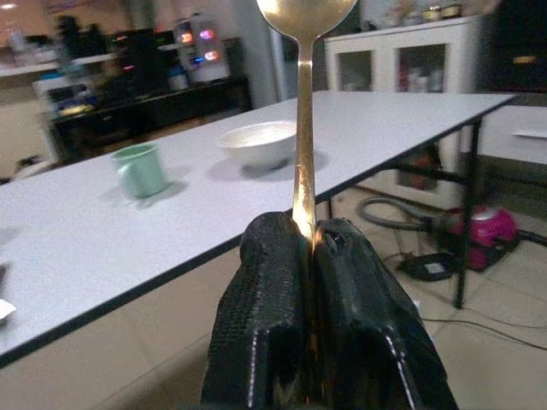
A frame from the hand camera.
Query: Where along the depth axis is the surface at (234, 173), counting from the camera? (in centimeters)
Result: Roughly 60.7 cm.
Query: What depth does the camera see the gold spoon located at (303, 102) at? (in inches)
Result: Roughly 4.8 in.
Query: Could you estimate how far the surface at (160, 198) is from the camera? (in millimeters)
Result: Roughly 558 mm.
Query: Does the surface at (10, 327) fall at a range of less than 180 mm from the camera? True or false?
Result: False.
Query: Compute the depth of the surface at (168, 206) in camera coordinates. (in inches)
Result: Roughly 20.9 in.
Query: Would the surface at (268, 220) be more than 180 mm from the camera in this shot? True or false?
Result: False.
